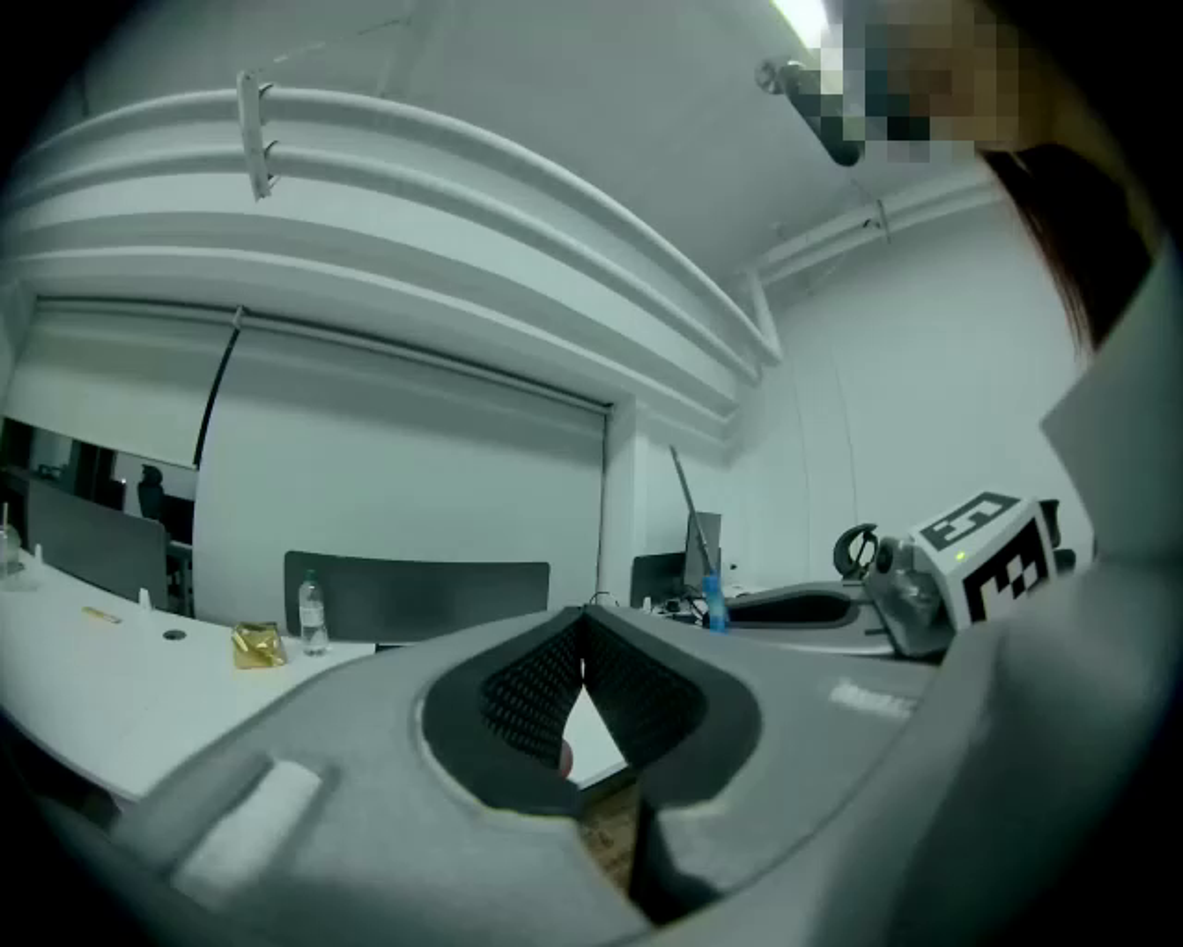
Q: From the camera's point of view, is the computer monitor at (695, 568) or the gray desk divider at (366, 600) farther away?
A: The computer monitor
